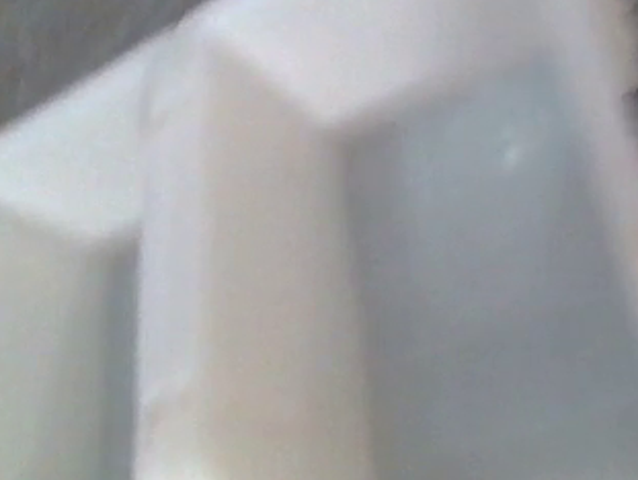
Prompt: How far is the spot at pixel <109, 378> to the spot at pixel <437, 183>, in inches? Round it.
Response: 6 in.

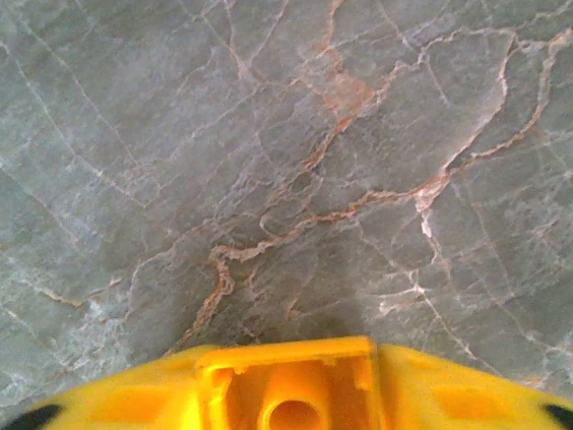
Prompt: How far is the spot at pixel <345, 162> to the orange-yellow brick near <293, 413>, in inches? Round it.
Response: 2 in.

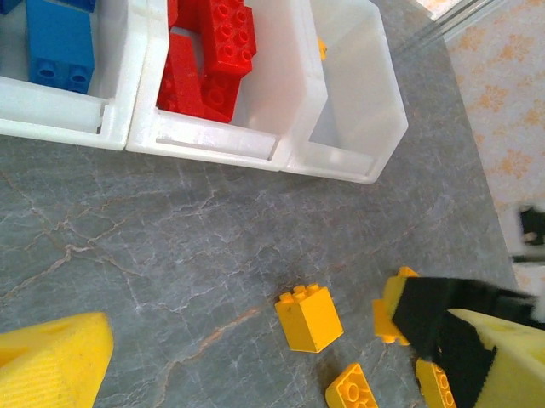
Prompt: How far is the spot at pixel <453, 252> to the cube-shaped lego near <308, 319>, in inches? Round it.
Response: 12 in.

